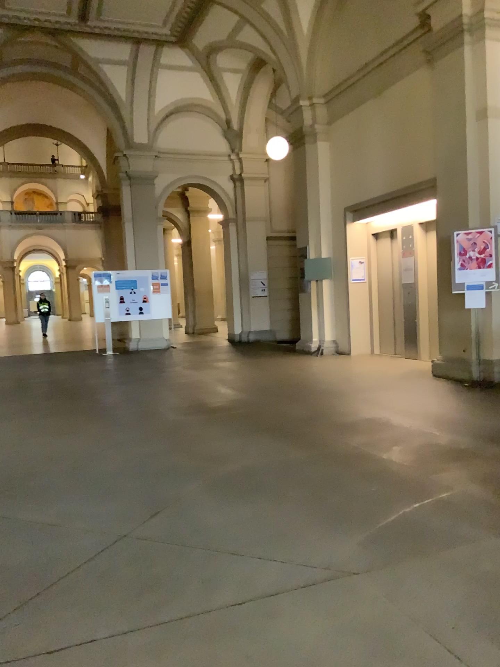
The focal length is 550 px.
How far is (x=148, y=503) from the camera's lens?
3.11 metres

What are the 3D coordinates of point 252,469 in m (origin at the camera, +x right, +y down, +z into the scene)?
(0.02, 0.94, 3.65)

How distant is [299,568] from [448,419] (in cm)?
278

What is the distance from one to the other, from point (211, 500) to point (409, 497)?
1.09 metres

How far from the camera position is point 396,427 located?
450cm

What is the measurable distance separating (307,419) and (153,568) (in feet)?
9.08

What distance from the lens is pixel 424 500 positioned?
2932 mm

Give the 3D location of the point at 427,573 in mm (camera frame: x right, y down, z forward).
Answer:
(708, 981, 2195)

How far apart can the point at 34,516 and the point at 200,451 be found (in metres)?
1.41

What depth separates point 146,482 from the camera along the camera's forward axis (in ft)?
11.4

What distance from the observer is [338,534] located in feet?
8.50

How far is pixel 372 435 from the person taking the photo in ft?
14.1

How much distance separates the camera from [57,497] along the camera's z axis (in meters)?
3.25

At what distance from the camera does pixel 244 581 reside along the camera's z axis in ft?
7.22

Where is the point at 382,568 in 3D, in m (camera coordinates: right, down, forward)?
(0.55, 0.98, 2.25)

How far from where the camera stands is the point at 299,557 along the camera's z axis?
2377 mm
